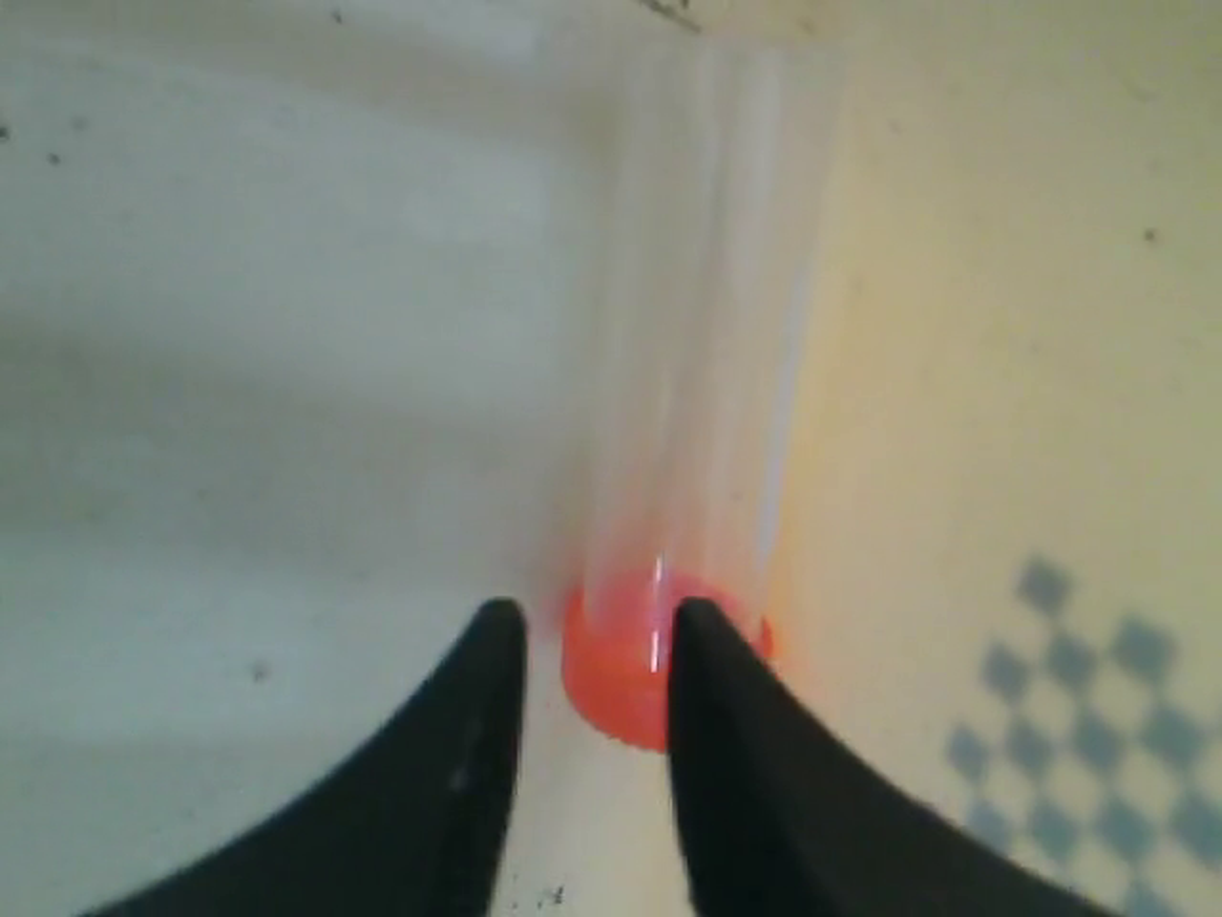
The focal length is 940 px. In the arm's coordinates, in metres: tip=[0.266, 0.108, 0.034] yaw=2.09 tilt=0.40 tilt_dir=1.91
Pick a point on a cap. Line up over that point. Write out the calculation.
Cap: pixel (615, 684)
Spot straight below the gripper: (514, 528)
Gap right in the image ≈ 0.011 m
Gap up in the image ≈ -0.020 m
Image right, in the arm's axes = (cos(yaw), sin(yaw)) = (cos(2.09), sin(2.09)) = (-0.496, 0.868)
Image up, in the arm's axes = (-sin(yaw), cos(yaw)) = (-0.868, -0.496)
Move = gap right × image right + gap up × image up = 0.011 × (-0.496, 0.868) + (-0.020) × (-0.868, -0.496) = (0.012, 0.019) m
Goal = tip + move = (0.266, 0.108) + (0.012, 0.019) = (0.278, 0.127) m
Distance to move = √(0.012² + 0.019²) = 0.022 m
Lined up before moving (within 0.02 m)? 0.022 ≥ 0.02, so no
